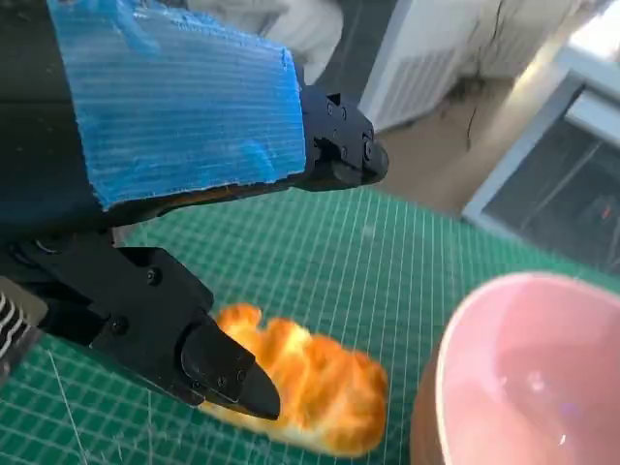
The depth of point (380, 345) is 11.2 inches.
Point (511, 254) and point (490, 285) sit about 8.0 inches from each other.
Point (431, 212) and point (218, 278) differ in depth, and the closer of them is point (218, 278).
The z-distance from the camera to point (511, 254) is 15.8 inches.
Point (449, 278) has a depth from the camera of 13.8 inches.
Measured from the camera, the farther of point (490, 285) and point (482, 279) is point (482, 279).
